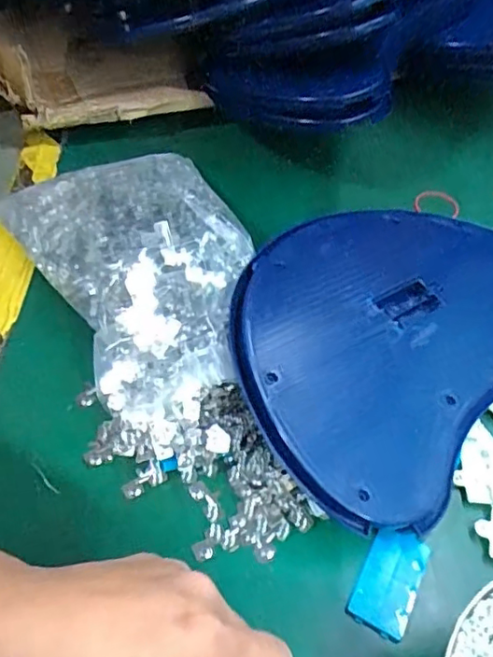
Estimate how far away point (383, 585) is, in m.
0.339
